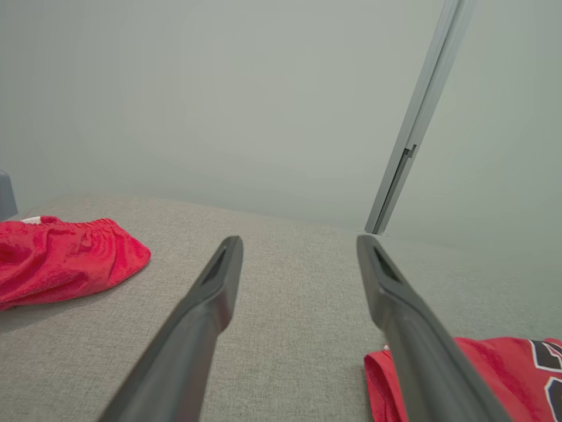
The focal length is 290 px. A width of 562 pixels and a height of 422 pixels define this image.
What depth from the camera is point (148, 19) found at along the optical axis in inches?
24.19

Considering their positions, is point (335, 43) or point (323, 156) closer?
point (335, 43)

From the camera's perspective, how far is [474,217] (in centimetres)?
79.4

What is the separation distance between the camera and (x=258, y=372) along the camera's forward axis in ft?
0.716

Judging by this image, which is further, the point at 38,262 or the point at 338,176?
the point at 338,176

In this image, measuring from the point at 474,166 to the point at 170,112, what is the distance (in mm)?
783

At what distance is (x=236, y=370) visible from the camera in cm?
21.7

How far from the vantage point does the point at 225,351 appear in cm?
23.1

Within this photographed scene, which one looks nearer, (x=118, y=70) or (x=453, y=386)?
(x=453, y=386)

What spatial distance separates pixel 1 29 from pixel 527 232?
142.5 cm

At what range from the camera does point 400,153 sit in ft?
2.386

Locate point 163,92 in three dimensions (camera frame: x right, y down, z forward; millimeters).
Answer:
(-263, -264, 674)

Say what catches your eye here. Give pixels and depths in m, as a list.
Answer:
- garment (493, 364): 0.211 m

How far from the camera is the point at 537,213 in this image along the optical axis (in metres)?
0.774

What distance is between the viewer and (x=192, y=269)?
31.5 centimetres

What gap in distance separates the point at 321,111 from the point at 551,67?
1.864 feet

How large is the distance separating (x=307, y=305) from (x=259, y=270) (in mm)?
73

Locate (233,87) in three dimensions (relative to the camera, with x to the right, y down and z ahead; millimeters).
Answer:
(-106, -277, 666)
